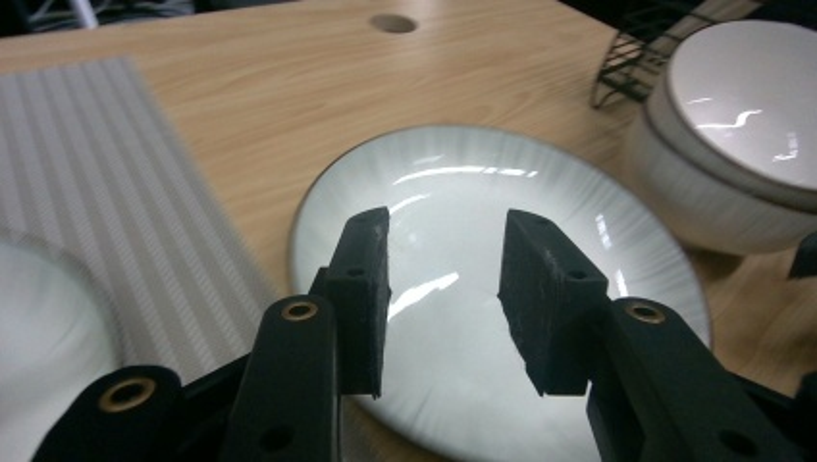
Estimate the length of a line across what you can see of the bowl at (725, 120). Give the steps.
Real size ~ 12.4 cm
Edges: (720, 25), (720, 251)
Size in pixels = 251 - 25 = 226 px
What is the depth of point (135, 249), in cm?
20.8
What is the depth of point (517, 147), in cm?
24.3
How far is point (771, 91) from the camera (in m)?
0.221
